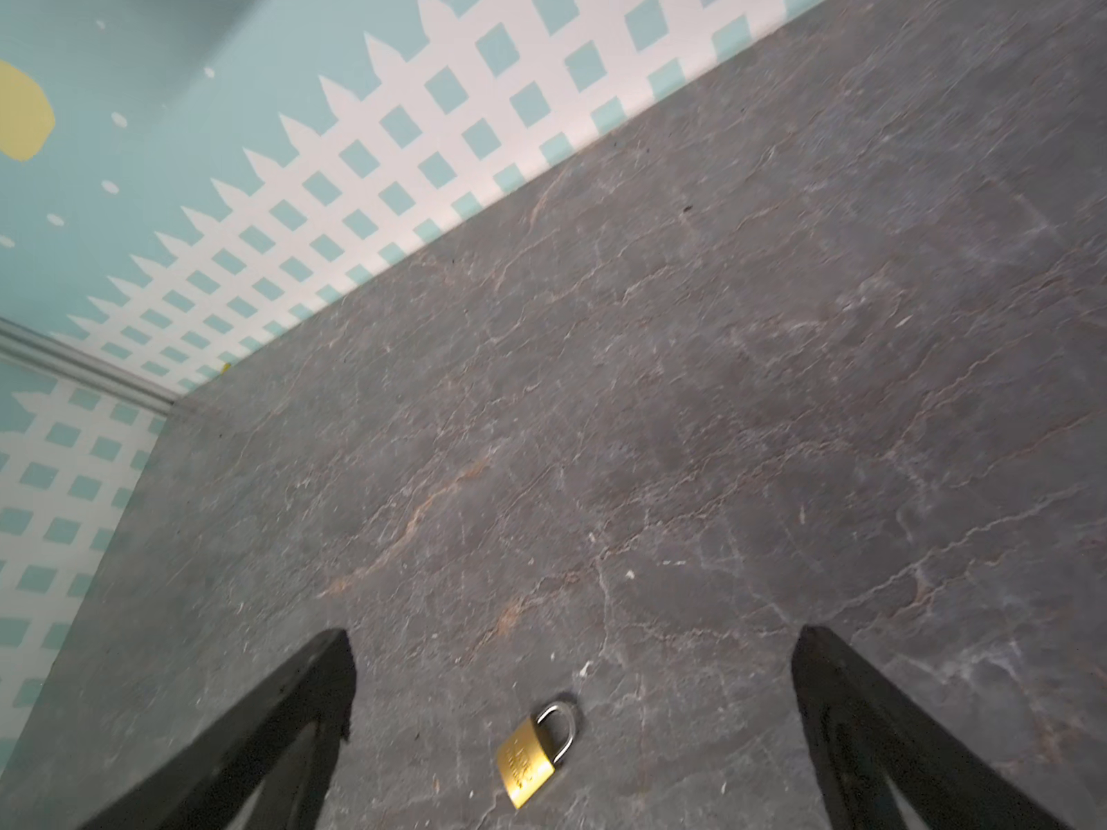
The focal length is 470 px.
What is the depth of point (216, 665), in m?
0.385
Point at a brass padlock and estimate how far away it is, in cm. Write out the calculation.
Pixel: (524, 759)
Edges: (515, 731), (555, 769)
Size in pixels = √((555 − 515)² + (769 − 731)²) = 55 px
Physical size ≈ 2.4 cm
Depth = focal length × physical size ÷ size in pixels = 470 × 2.4 ÷ 55 = 20.5 cm
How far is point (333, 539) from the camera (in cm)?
37.6
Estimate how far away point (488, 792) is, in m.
0.227
